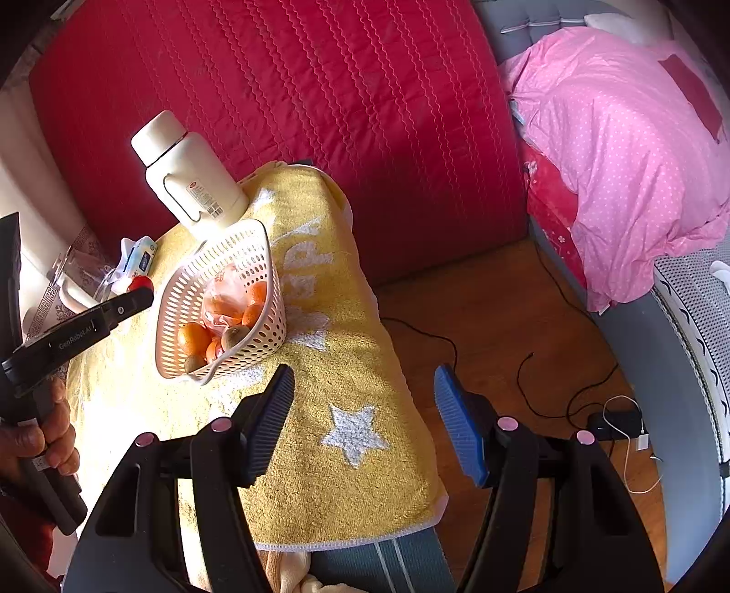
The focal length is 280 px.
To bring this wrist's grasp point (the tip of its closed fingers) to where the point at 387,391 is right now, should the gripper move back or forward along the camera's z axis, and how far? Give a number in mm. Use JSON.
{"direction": "forward", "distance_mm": 96}

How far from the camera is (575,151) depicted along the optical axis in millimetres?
578

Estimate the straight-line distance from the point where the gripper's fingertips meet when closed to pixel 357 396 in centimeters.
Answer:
10.9

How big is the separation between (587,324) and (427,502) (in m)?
0.987

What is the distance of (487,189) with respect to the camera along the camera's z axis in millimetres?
911

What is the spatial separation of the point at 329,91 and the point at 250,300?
2.522 feet

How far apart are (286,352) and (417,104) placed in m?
0.851

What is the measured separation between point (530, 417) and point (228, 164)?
1284 millimetres

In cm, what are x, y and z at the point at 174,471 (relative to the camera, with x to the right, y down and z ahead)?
(-5.7, 5.2, 5.9)

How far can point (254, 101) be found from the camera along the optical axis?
0.679m

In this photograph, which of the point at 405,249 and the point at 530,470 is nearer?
the point at 530,470

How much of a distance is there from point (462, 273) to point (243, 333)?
998mm

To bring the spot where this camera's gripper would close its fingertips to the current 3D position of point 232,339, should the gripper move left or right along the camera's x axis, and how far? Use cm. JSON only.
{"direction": "left", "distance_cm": 10.8}

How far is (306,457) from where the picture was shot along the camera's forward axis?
207mm

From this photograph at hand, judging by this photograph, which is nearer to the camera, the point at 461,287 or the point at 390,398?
the point at 390,398

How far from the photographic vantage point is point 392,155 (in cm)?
82.6

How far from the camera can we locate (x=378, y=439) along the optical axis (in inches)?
7.99

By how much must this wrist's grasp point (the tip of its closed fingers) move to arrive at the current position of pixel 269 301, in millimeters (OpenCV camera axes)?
(-73, -35, 81)

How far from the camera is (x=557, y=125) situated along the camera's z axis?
61.9 cm

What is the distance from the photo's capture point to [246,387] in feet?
0.855

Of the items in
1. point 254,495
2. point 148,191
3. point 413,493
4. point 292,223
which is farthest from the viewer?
point 148,191

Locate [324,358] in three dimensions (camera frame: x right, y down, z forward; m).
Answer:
(-0.035, 0.056, 0.256)

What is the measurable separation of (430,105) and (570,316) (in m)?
0.880

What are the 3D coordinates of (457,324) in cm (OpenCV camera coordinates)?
(34.3, 9.2, 96.4)

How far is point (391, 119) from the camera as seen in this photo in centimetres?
75.4

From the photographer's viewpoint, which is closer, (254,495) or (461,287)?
(254,495)

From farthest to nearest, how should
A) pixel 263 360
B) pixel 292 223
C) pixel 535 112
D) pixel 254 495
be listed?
pixel 535 112, pixel 292 223, pixel 263 360, pixel 254 495
